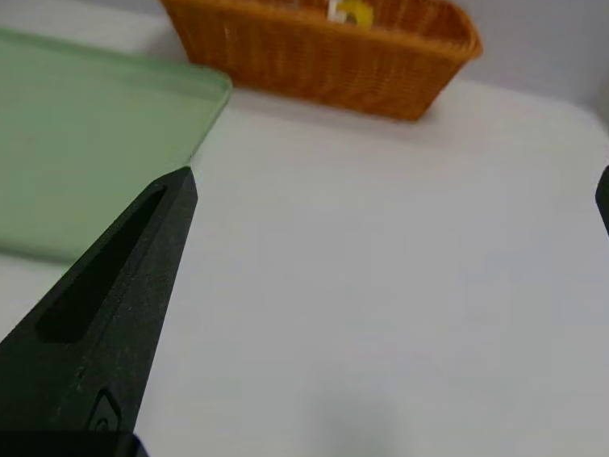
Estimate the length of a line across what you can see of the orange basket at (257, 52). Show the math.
Actual size ≈ 25.1 cm
Opposite edges: (161, 2), (460, 67)
Size in pixels = √((460 - 161)² + (67 - 2)²) = 306 px
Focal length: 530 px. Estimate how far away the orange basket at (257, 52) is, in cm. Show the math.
Depth = focal length × actual size / size in pixels = 530 × 25.1 / 306 = 43.5 cm
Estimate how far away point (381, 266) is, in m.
0.326
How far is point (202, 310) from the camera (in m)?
0.269
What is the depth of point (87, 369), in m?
0.069
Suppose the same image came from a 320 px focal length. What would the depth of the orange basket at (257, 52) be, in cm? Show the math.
Depth = focal length × actual size / size in pixels = 320 × 25.1 / 306 = 26.2 cm
